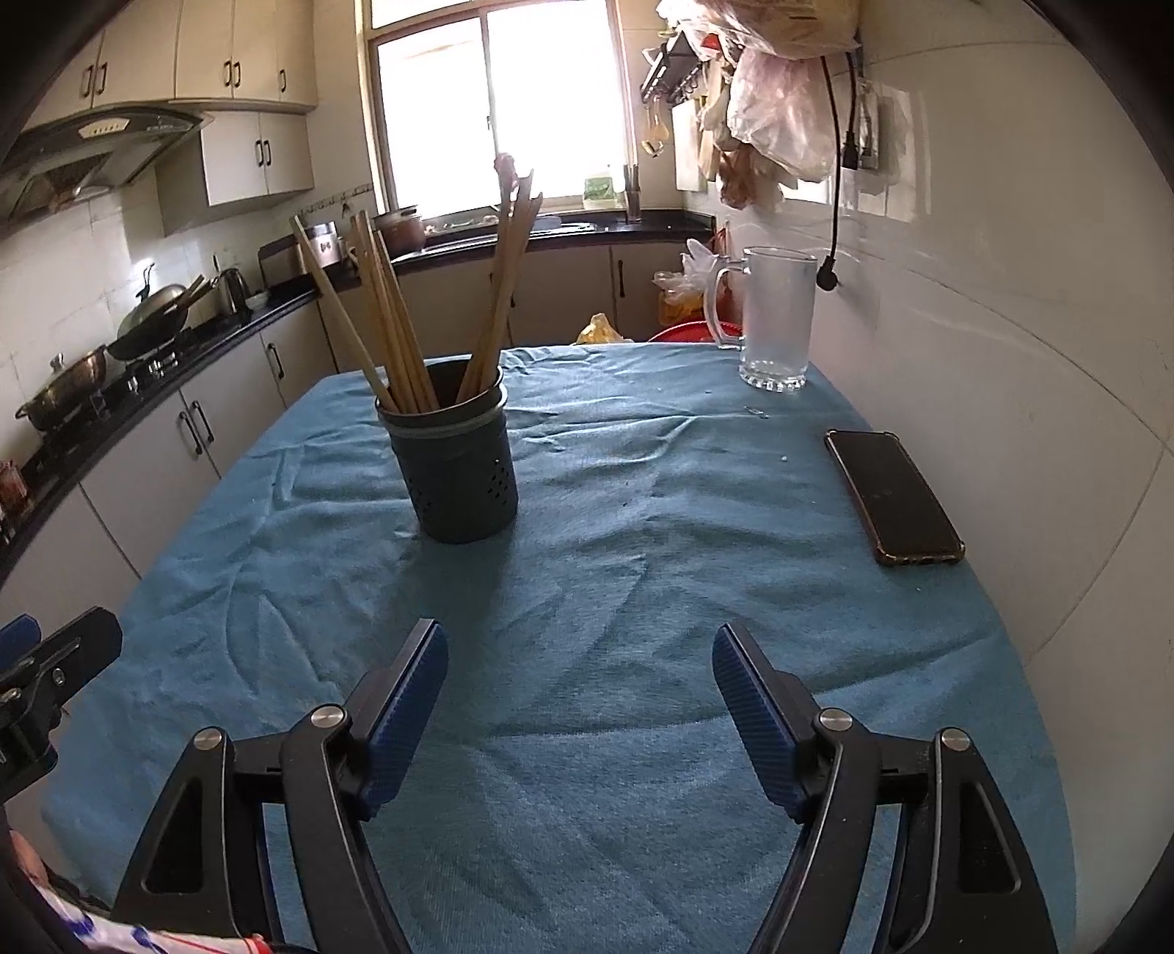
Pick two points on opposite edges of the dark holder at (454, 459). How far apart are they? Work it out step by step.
Physical size ~ 7.0 cm
Edge pixels: (401, 472), (505, 432)
Apparent size = sqrt((505 - 401)**2 + (472 - 432)**2) = 111 px
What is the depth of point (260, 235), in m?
1.46
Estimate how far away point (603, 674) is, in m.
0.21
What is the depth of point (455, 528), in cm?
28.9
